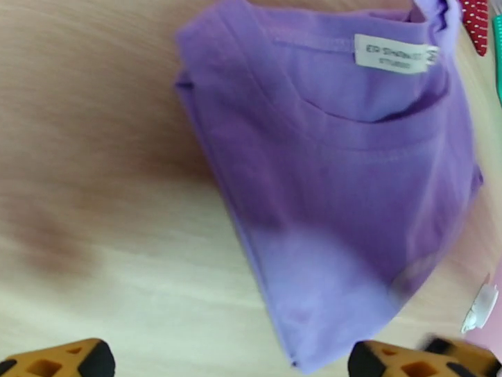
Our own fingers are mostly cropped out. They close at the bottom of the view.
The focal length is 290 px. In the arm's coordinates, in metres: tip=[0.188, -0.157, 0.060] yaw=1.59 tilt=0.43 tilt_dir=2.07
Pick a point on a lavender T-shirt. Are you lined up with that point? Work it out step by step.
Lavender T-shirt: at (349, 180)
Going straight down, the gripper lands at: (189, 287)
Gap right in the image ≈ 0.081 m
Gap up in the image ≈ 0.050 m
Image right, in the arm's axes = (cos(yaw), sin(yaw)) = (cos(1.59), sin(1.59)) = (-0.019, 1.000)
Image up, in the arm's axes = (-sin(yaw), cos(yaw)) = (-1.000, -0.019)
Move = gap right · image right + gap up · image up = 0.081 · (-0.019, 1.000) + 0.050 · (-1.000, -0.019) = (-0.052, 0.080) m
Target = tip + move = (0.188, -0.157) + (-0.052, 0.080) = (0.136, -0.077) m
Length of the move = √((-0.052)² + 0.080²) = 0.095 m
Lined up (within 0.02 m)? 0.095 ≥ 0.02, so no
